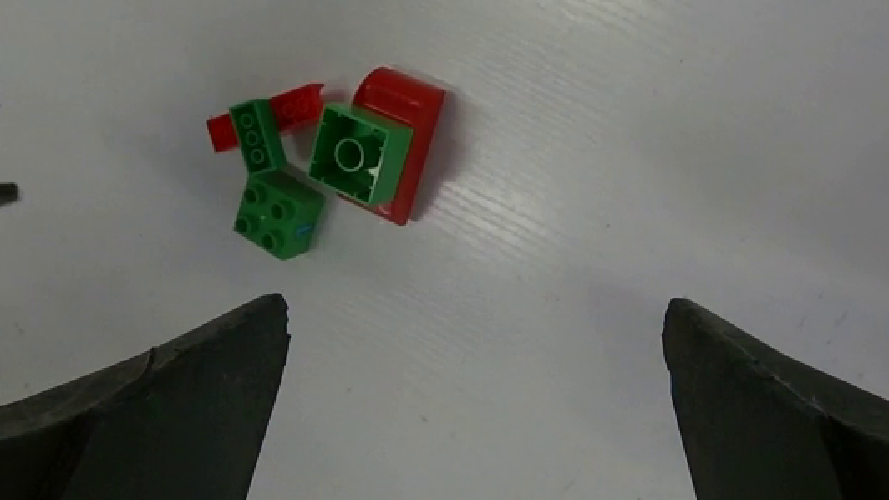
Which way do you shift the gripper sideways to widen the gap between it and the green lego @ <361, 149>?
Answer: Right.
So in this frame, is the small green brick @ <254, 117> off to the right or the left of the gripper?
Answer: Left.
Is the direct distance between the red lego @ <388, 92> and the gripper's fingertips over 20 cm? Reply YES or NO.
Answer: NO.
